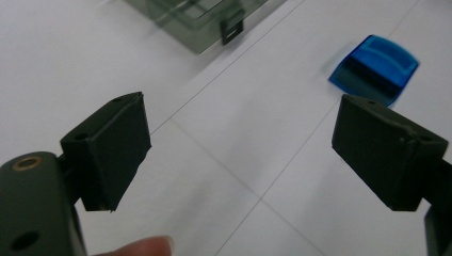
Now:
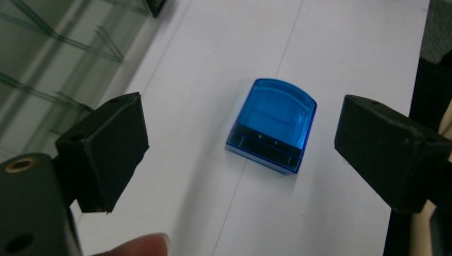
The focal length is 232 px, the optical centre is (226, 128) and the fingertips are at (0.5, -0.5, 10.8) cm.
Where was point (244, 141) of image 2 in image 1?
[344, 77]
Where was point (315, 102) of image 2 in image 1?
[416, 64]
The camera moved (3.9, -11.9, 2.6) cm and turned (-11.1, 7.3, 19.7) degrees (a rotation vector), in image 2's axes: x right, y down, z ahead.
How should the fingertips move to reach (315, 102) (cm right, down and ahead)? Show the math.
In image 1: (416, 64)
Lens distortion: small
Without the rotation = (416, 64) rotated by (11.1, -7.3, -19.7) degrees = (348, -37)
Shift in y = -37 - 102 = -139 px
Pixels from centre = -37 - 128 = -165 px
Depth = (focal length * move down - pixels from centre * move ahead) / shift = (232 * (-11.9) - (-165) * 2.6) / (-139) = (-2760.8 - (-429)) / (-139) = -2331.8 / (-139) = 16.8 cm
Right of the camera = (x - centre x) * depth / focal length = (315 - 226) * 16.8 / 232 = 6.4 cm
Down from the camera = (y - centre y) * depth / focal length = (102 - 128) * 16.8 / 232 = -1.9 cm
Offset = (right, down, depth) - fingertips = (6.4, -1.9, 16.8) - (0.5, -0.5, 10.8) = (5.9, -1.4, 6.0) cm
Between the fingers? no
